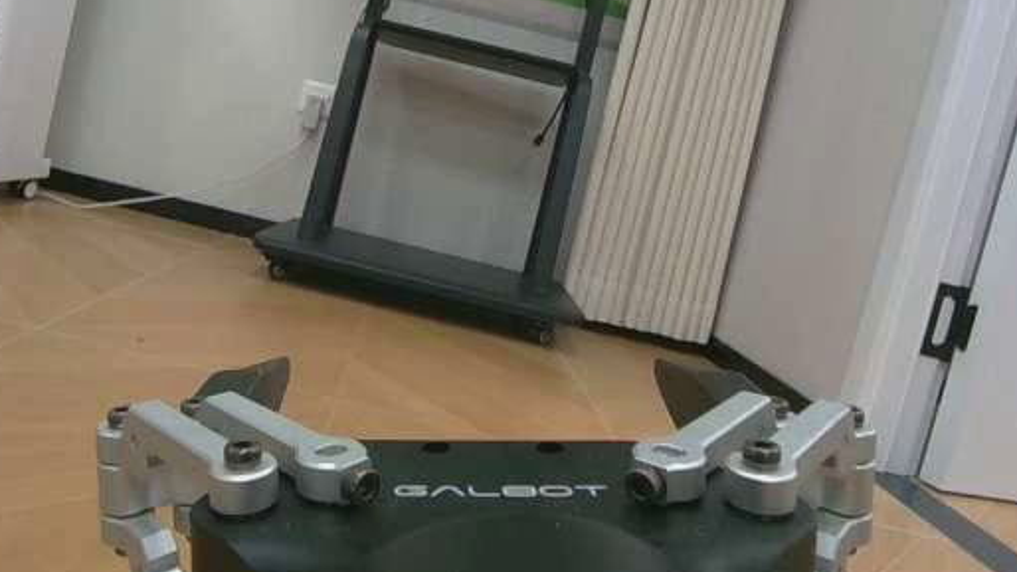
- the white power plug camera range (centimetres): 197.2
